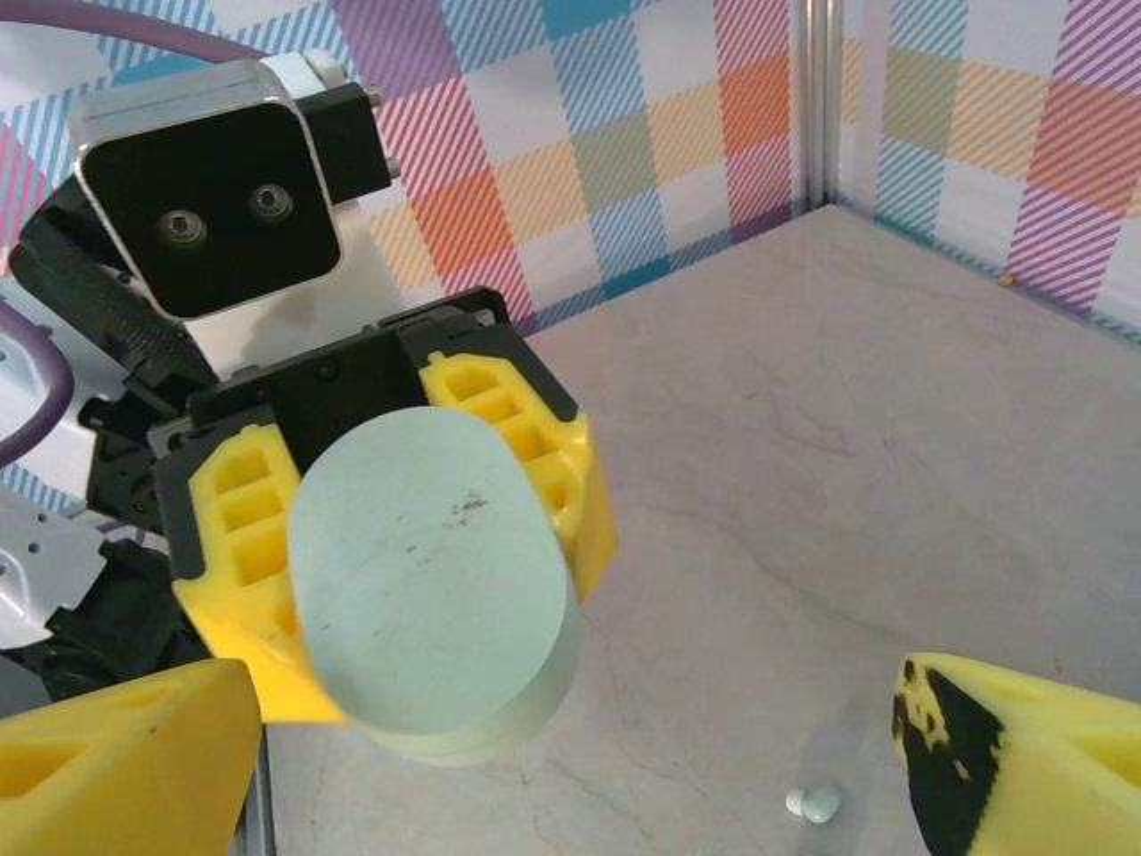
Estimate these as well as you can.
Can I get the width of the charging case at pixel 430,591?
1.6 inches
Give me a length estimate for the charging case at pixel 430,591.
2.3 inches
depth of the charging case at pixel 430,591
4.0 inches
